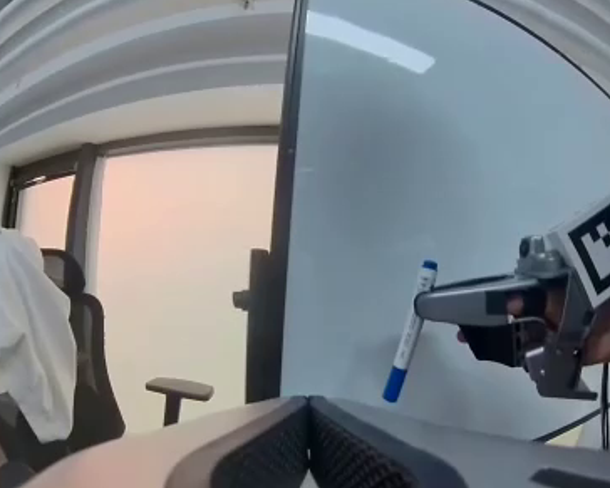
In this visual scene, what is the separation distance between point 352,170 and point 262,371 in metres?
0.252

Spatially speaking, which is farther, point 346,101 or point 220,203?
point 220,203

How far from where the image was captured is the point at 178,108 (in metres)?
0.940

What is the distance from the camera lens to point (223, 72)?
2.823 feet

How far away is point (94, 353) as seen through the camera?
0.651 m

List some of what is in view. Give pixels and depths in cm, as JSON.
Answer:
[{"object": "marker", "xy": [408, 336], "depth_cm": 21.5}]

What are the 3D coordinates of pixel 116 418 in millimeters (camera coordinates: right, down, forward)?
(-692, 616, 658)

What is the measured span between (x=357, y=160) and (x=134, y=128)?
1253mm

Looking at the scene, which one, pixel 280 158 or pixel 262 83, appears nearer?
pixel 280 158

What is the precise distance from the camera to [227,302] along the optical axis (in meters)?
1.071

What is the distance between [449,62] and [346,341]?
446 mm

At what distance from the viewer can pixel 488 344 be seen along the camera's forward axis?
0.209 meters

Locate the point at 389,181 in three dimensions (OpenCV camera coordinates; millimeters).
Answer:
(102, -76, 297)

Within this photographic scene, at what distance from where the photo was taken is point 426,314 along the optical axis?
7.98 inches

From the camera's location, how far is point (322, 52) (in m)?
0.306

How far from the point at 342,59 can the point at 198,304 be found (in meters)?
1.071

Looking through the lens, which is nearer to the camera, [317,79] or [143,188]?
[317,79]

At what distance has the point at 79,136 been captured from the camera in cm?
102.8
